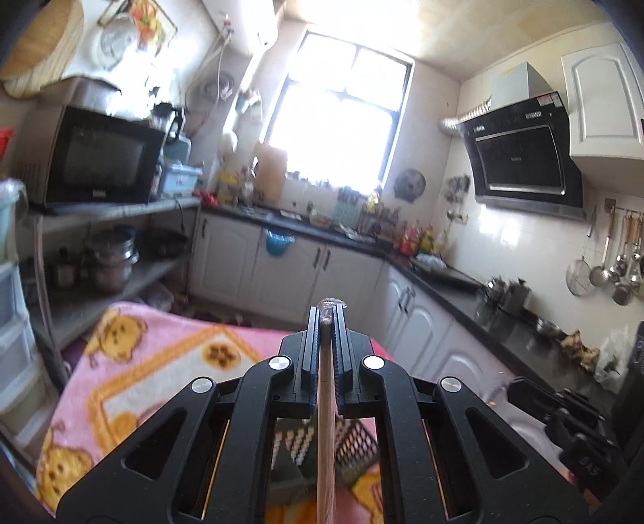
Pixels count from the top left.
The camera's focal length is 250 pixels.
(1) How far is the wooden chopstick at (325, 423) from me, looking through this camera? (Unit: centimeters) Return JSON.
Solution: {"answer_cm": 10.6}
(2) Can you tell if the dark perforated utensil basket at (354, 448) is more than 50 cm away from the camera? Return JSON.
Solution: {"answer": false}
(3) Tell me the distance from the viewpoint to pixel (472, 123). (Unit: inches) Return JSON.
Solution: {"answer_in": 45.5}
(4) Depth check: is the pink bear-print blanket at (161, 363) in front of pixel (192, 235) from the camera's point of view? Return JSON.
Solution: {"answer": true}
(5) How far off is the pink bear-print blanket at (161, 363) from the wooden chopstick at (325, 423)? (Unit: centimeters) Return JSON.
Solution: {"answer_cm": 46.1}
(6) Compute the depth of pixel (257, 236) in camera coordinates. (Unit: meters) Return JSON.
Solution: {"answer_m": 1.501}
